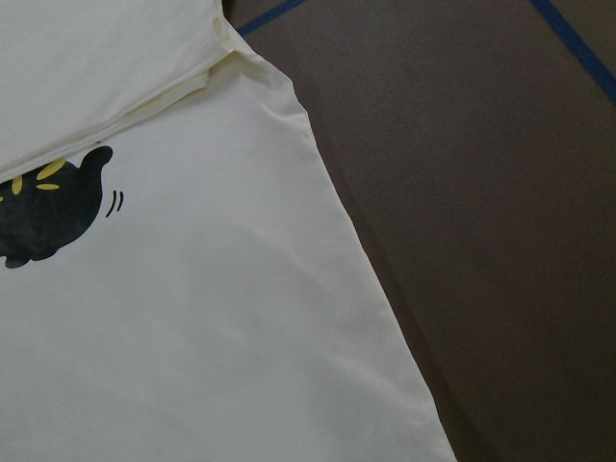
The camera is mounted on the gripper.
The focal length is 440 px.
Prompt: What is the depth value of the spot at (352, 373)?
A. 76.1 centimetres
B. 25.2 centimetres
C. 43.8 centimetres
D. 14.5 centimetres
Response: B.

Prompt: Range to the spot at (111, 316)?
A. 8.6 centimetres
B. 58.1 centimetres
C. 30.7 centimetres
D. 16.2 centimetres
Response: C.

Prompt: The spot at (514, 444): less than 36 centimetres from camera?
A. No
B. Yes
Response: B.

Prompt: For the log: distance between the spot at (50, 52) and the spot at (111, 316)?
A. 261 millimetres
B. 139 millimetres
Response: A.

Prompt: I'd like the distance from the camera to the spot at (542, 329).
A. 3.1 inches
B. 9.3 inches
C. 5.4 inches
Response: B.

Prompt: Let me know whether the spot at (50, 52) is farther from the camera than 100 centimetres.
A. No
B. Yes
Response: A.

